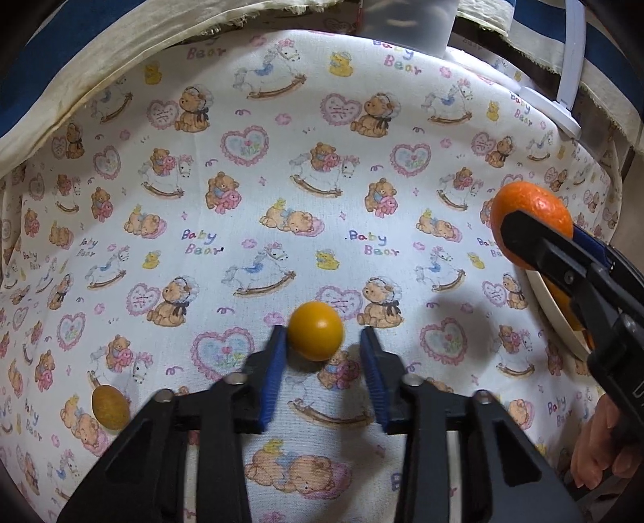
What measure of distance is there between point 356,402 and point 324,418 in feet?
0.06

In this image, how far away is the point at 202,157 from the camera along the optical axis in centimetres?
16.2

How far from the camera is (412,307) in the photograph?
0.15 meters

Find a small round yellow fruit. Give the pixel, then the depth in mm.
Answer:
(316,331), 108 mm

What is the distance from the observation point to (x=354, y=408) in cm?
10.8

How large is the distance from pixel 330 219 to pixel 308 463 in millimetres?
169

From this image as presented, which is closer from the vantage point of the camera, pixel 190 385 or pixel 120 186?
pixel 190 385

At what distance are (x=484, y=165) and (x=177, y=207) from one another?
11.02 inches

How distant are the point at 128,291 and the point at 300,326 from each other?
12.9 cm

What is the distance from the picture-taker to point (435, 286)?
0.16 m

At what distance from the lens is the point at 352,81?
0.423ft

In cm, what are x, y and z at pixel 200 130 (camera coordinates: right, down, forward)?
(-8.8, -10.1, 14.5)

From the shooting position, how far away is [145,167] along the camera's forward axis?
0.15 meters

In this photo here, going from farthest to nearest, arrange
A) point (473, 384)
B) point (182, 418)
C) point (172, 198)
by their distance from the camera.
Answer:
point (172, 198) > point (473, 384) > point (182, 418)

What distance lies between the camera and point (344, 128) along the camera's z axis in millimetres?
158

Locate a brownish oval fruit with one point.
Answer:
(111, 407)

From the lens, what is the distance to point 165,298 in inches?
5.39

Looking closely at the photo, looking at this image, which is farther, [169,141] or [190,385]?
[169,141]

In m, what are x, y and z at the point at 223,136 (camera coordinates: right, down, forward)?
(-0.071, -0.097, 0.153)
